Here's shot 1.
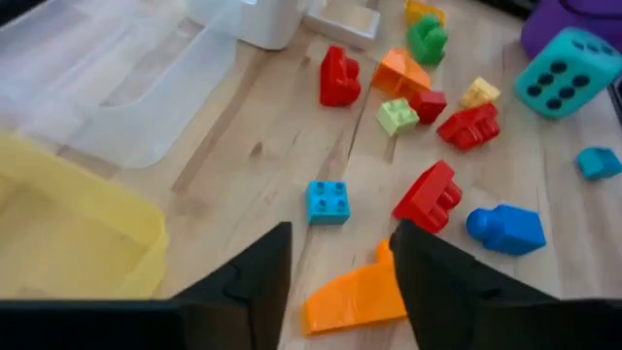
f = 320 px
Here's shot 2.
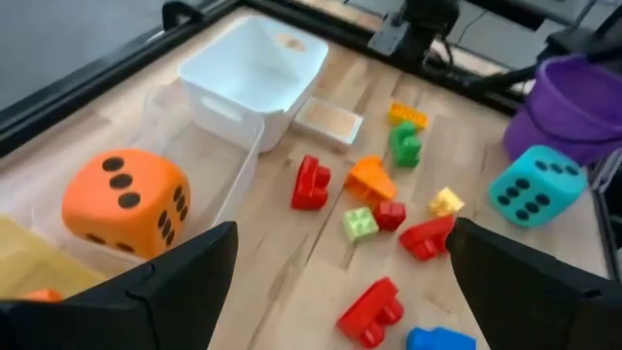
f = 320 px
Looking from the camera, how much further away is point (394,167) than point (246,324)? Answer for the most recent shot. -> Roughly 6.4 in
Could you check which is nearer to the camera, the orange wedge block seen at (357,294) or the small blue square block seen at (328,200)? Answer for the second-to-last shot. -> The orange wedge block
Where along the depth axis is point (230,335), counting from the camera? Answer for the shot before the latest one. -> Roughly 2.0 in
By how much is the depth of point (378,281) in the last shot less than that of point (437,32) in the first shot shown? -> 3.1 in
